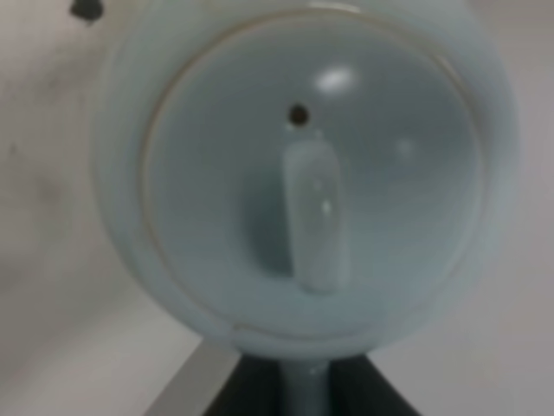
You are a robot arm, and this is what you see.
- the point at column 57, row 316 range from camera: 22.6 cm
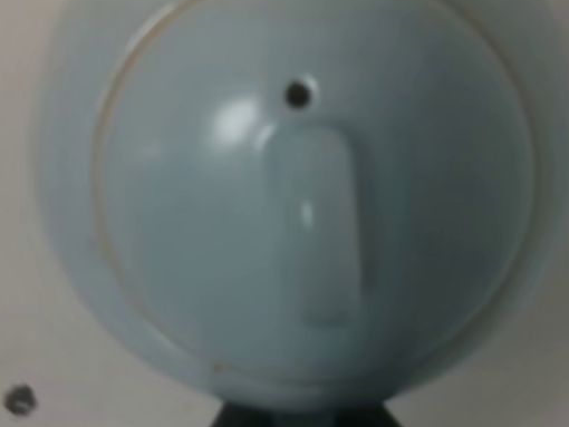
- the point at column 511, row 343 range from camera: 27.2 cm
